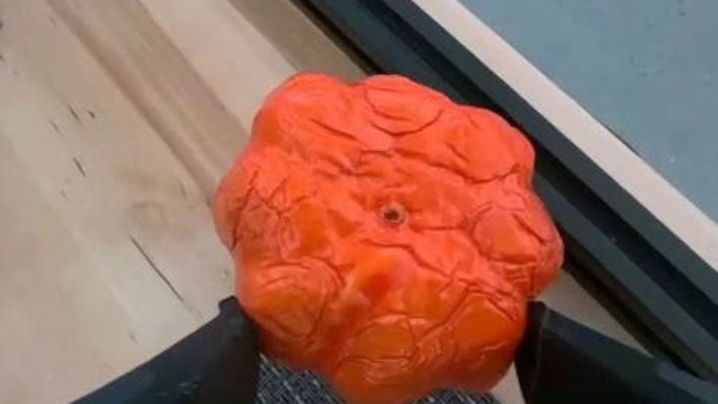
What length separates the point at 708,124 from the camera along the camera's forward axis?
0.475ft

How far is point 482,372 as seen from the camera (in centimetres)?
9.3

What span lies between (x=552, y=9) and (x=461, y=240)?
104 millimetres

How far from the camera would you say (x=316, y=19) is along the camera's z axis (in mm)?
174

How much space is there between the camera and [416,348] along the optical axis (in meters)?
0.09

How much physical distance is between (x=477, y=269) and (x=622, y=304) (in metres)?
0.06

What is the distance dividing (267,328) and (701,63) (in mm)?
149

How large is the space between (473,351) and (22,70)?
18.6 centimetres

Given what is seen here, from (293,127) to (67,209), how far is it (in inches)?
4.10

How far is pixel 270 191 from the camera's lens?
0.310 ft

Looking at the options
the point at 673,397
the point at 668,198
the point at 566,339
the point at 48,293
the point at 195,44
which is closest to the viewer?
the point at 673,397

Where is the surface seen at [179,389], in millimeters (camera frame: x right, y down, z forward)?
(-24, 25, 63)

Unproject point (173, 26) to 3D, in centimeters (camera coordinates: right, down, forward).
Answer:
(-6.6, -6.2, 17.9)

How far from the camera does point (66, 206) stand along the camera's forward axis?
0.16 meters

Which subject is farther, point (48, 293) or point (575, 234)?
point (48, 293)

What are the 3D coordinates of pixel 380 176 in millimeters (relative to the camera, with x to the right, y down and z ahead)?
(4, -5, 97)

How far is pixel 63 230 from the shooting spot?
0.519 ft

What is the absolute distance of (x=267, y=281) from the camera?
0.09m

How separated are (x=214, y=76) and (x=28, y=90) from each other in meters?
0.07

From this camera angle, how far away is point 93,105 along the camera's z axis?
172mm

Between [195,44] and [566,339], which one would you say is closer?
[566,339]

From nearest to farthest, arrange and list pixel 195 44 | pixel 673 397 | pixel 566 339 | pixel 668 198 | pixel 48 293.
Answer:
pixel 673 397 < pixel 566 339 < pixel 668 198 < pixel 48 293 < pixel 195 44

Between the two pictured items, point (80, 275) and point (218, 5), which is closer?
point (80, 275)
